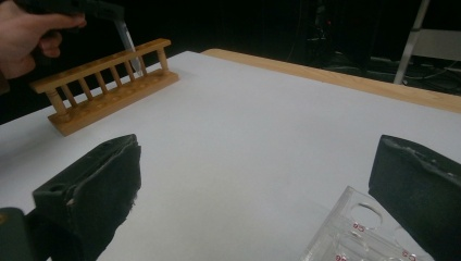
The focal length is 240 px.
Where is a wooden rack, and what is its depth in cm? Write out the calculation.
Pixel: (72, 117)
Endpoints: (54, 107), (167, 66)
Apparent size = √((167 − 54)² + (107 − 66)²) = 120 px
Real size ≈ 21.5 cm
Depth = focal length × real size / apparent size = 240 × 21.5 / 120 = 43.0 cm
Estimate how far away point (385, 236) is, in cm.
13.3
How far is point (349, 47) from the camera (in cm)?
175.8
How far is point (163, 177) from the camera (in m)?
0.28
